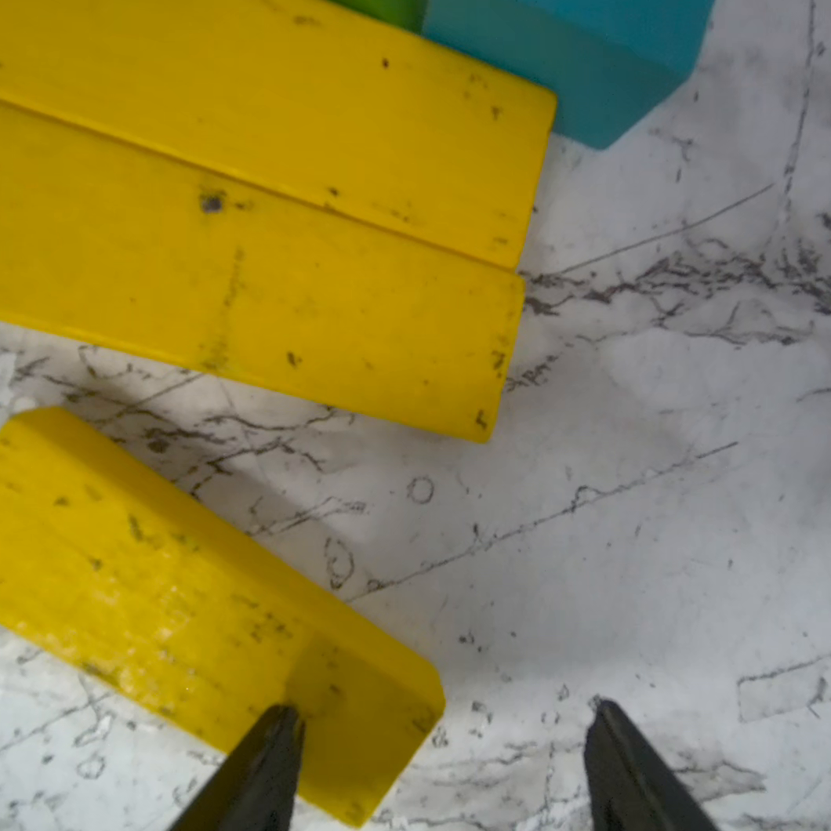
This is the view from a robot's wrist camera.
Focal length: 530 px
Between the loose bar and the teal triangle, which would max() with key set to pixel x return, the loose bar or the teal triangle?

The teal triangle.

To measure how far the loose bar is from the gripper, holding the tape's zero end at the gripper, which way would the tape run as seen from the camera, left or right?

Left.

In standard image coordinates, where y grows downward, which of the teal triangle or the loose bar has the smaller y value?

The teal triangle.

